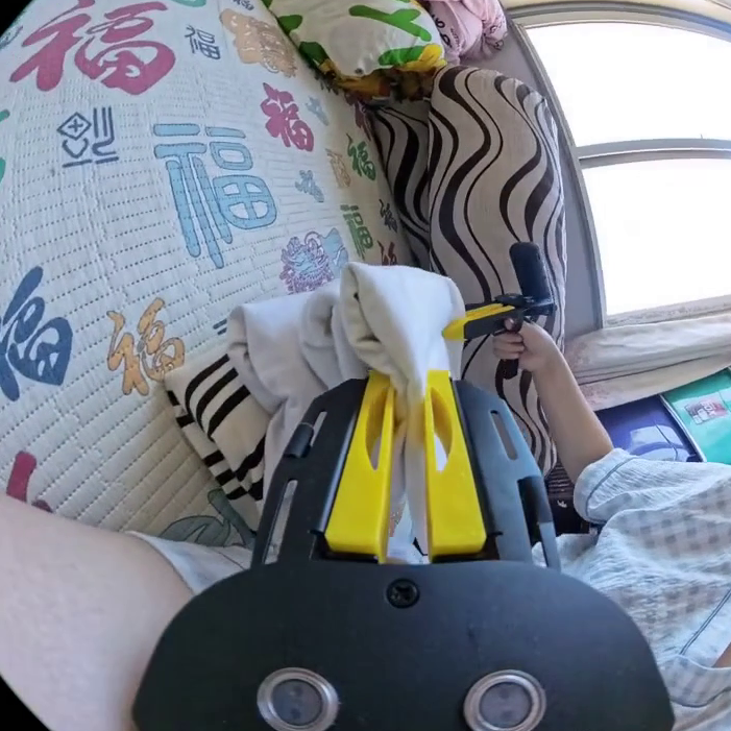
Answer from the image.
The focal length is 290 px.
> How far does the camera sit from the point at (376, 582) (inches)? Number only.
1.9
> How far does the camera sit from the point at (415, 577) (inches)? Number only.
1.9
> How far does the camera sit from the point at (497, 582) (inches)? Number only.
1.7
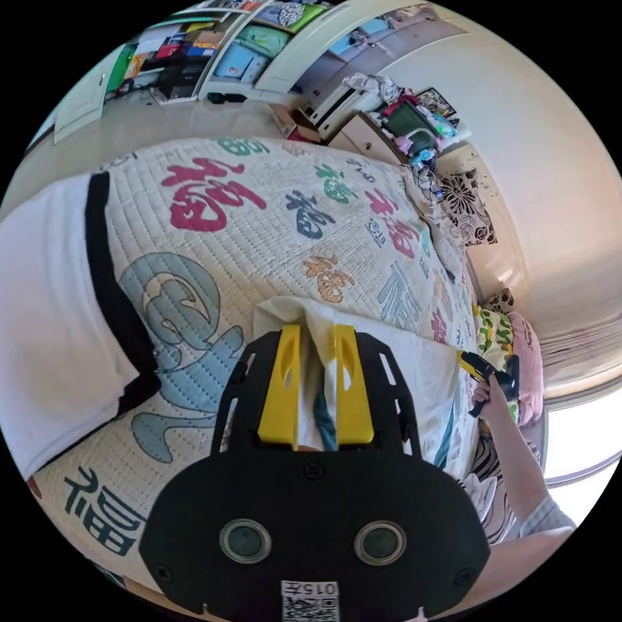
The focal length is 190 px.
> How far does the camera sit from the point at (453, 225) (inches)? Number only.
40.2
> How far does the camera sit from the point at (425, 241) (inches)? Number only.
22.2
> How far does the camera sit from the point at (346, 336) (inches)? Number only.
4.2
